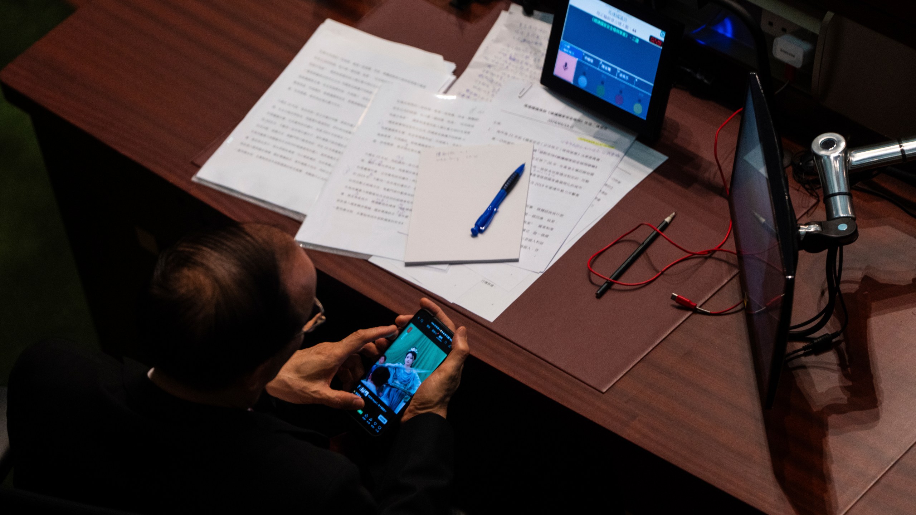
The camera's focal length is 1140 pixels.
Q1. I'd like to know the width of the white notepad at pixel x=465, y=202. Report lengths in meters.
A1. 0.16 m

Q2. Measure the width of the blue pen at pixel x=496, y=202 from the image. Report lengths in meters.
A2. 0.01 m

Q3. Need to know how long the smartphone at pixel x=401, y=371 is before moving on. Report lengths in meters.
A3. 0.15 m

